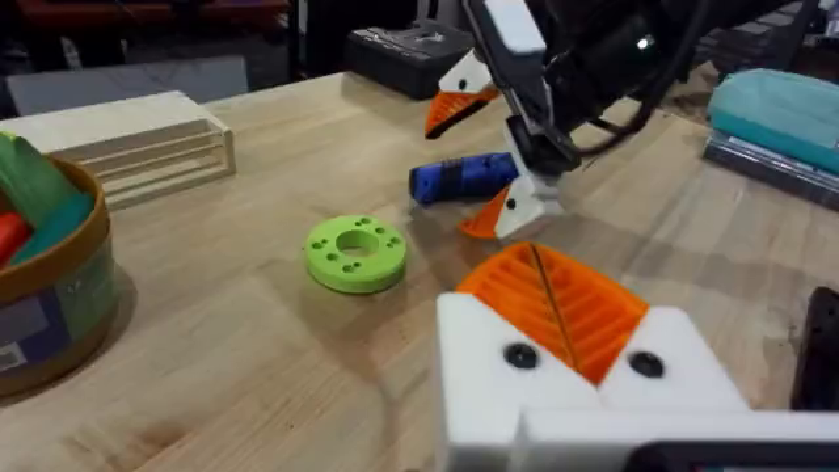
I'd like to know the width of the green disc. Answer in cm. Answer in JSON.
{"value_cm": 8.4}

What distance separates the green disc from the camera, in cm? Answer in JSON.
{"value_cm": 43.4}

